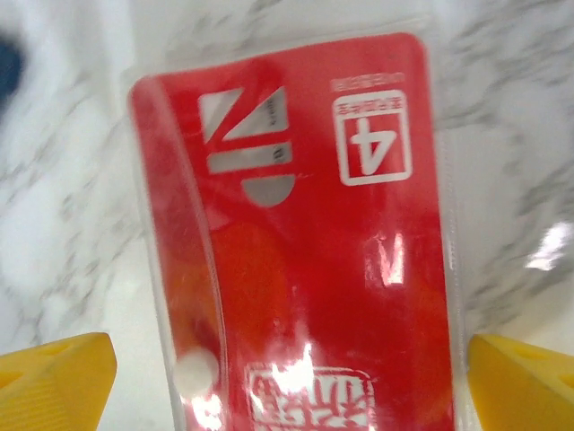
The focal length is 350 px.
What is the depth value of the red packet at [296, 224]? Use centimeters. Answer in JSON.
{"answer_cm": 9.3}
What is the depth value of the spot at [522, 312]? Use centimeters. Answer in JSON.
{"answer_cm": 8.9}
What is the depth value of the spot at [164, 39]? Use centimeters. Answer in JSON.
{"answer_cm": 10.6}
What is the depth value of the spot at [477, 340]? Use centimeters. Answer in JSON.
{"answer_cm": 8.8}
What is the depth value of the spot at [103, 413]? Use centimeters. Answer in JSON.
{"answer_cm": 12.8}
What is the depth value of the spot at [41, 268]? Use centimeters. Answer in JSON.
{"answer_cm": 12.8}
